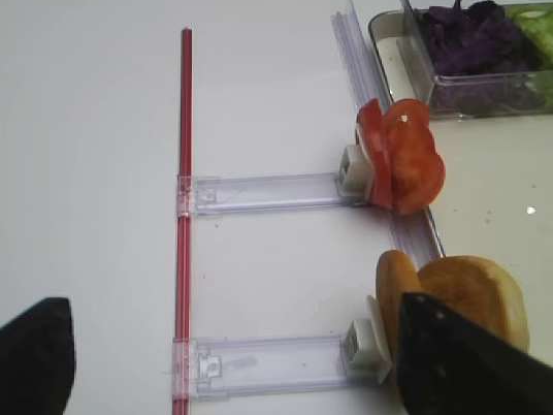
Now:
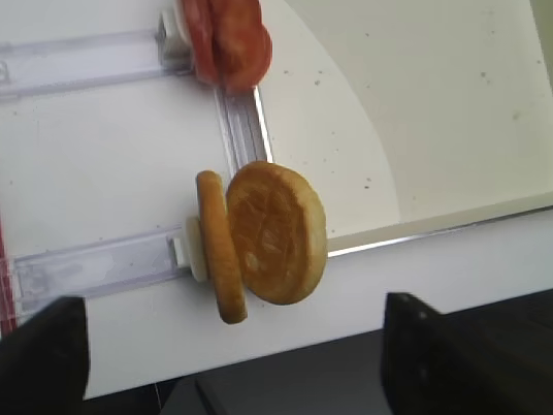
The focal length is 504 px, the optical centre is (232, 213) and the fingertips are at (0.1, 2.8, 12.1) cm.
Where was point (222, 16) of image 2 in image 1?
[396, 152]
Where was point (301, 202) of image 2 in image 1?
[493, 276]
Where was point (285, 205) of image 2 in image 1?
[473, 286]
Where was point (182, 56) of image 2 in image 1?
[358, 189]
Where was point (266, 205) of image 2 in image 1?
[451, 293]
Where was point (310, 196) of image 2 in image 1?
[501, 272]
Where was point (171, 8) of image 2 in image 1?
[356, 142]
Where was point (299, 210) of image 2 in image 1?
[491, 284]
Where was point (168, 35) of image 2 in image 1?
[351, 163]
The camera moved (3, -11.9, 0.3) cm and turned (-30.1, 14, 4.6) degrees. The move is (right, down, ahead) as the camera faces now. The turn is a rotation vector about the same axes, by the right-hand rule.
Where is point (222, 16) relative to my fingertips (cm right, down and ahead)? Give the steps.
Same point in image 1: (396, 152)
Lens distortion: small
With the camera's turn undone = (396, 152) rotated by (30.1, -14, -4.6) degrees = (269, -167)
Disparity in y = -167 - 16 = -183 px
Pixels from centre = -167 - 213 = -380 px
Depth = (focal length * move down - pixels from centre * move ahead) / disparity = (504 * (-11.9) - (-380) * 0.3) / (-183) = (-5997.6 - (-114)) / (-183) = -5883.6 / (-183) = 32.2 cm
Right of the camera = (x - centre x) * depth / focal length = (222 - 232) * 32.2 / 504 = -0.6 cm
Down from the camera = (y - centre y) * depth / focal length = (16 - 213) * 32.2 / 504 = -12.6 cm
Offset = (right, down, depth) - fingertips = (-0.6, -12.6, 32.2) - (0.1, 2.8, 12.1) = (-0.7, -15.4, 20.1) cm
Is that point where the fingertips would close? no
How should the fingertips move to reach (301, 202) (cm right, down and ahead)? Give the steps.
Same point in image 1: (493, 276)
Lens distortion: small
With the camera's turn undone = (493, 276) rotated by (30.1, -14, -4.6) degrees = (358, -12)
Disparity in y = -12 - 202 = -214 px
Pixels from centre = -12 - 213 = -225 px
Depth = (focal length * move down - pixels from centre * move ahead) / disparity = (504 * (-11.9) - (-225) * 0.3) / (-214) = (-5997.6 - (-67.5)) / (-214) = -5930.1 / (-214) = 27.7 cm
Right of the camera = (x - centre x) * depth / focal length = (301 - 232) * 27.7 / 504 = 3.8 cm
Down from the camera = (y - centre y) * depth / focal length = (202 - 213) * 27.7 / 504 = -0.6 cm
Offset = (right, down, depth) - fingertips = (3.8, -0.6, 27.7) - (0.1, 2.8, 12.1) = (3.7, -3.4, 15.6) cm
Is that point where the fingertips would close? no
